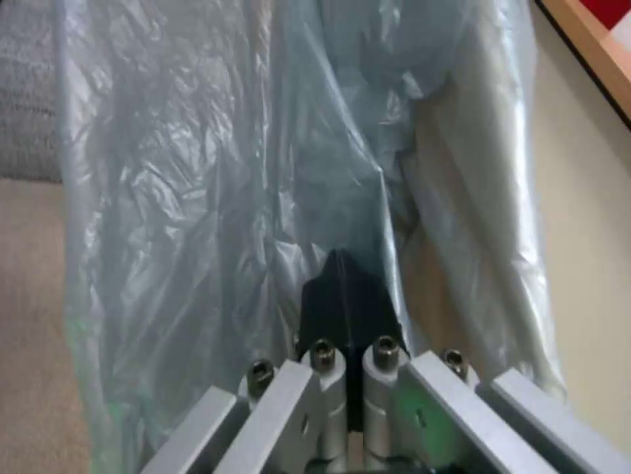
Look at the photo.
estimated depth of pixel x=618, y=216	28 cm
